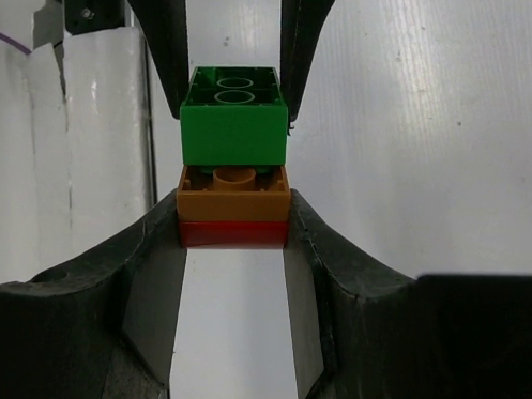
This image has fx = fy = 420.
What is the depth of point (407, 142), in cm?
35.9
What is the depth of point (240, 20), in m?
0.411
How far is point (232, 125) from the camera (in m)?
0.125
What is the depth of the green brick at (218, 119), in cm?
12.4
